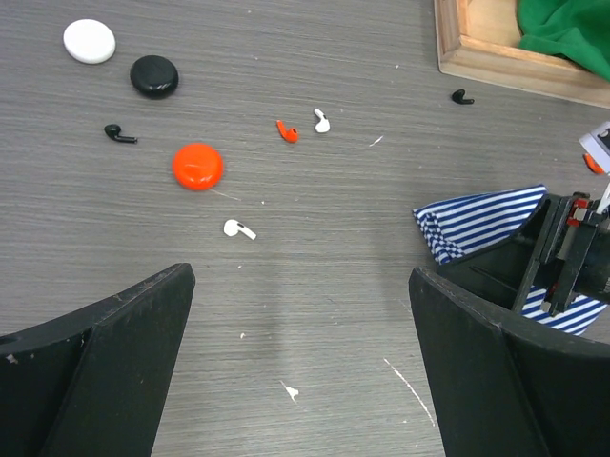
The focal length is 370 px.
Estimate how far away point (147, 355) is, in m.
0.11
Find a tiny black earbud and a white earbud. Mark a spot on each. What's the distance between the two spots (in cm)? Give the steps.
Tiny black earbud: pixel (112, 129), depth: about 37.1 cm
White earbud: pixel (233, 228), depth: about 36.9 cm
Difference in the image plane: about 15.8 cm
Depth difference = 37.1 - 36.9 = 0.2 cm
Distance = sqrt(difference in the image plane^2 + depth difference^2) = sqrt(15.8^2 + 0.2^2) = 15.8 cm
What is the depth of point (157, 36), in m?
0.43
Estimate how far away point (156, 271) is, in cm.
35.0
